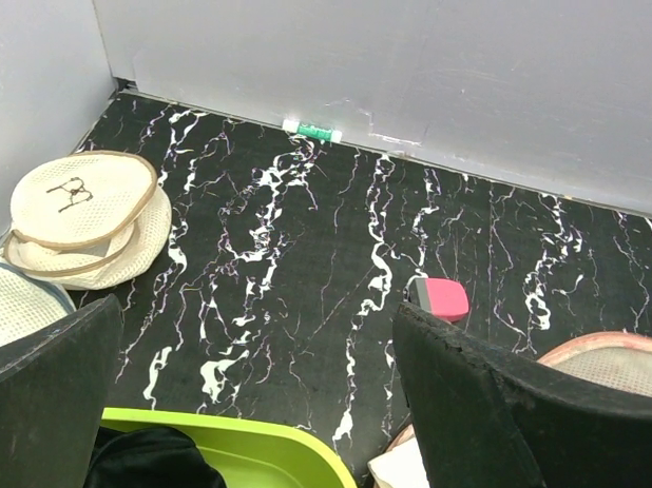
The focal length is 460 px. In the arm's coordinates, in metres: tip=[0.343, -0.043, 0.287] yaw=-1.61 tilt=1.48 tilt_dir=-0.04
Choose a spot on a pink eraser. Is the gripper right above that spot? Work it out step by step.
Pink eraser: at (438, 294)
Going straight down, the gripper lands at: (237, 465)
Gap right in the picture ≈ 0.197 m
Gap up in the picture ≈ 0.163 m
Picture right, in the arm's axes = (cos(yaw), sin(yaw)) = (cos(-1.61), sin(-1.61)) = (-0.039, -0.999)
Picture up, in the arm's axes = (-sin(yaw), cos(yaw)) = (0.999, -0.039)
Move = gap right × picture right + gap up × picture up = 0.197 × (-0.039, -0.999) + 0.163 × (0.999, -0.039) = (0.155, -0.203) m
Goal = tip + move = (0.343, -0.043) + (0.155, -0.203) = (0.498, -0.246) m
Length of the move = √(0.155² + (-0.203)²) = 0.255 m
Lined up (within 0.02 m)? 0.255 ≥ 0.02, so no
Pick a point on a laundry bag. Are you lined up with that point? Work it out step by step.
Laundry bag: at (90, 202)
Going straight down, the gripper lands at: (237, 465)
Gap right in the picture ≈ -0.161 m
Gap up in the picture ≈ 0.244 m
Picture right, in the arm's axes = (cos(yaw), sin(yaw)) = (cos(-1.61), sin(-1.61)) = (-0.039, -0.999)
Picture up, in the arm's axes = (-sin(yaw), cos(yaw)) = (0.999, -0.039)
Move = gap right × picture right + gap up × picture up = -0.161 × (-0.039, -0.999) + 0.244 × (0.999, -0.039) = (0.250, 0.151) m
Goal = tip + move = (0.343, -0.043) + (0.250, 0.151) = (0.593, 0.108) m
Length of the move = √(0.250² + 0.151²) = 0.292 m
Lined up (within 0.02 m)? 0.292 ≥ 0.02, so no
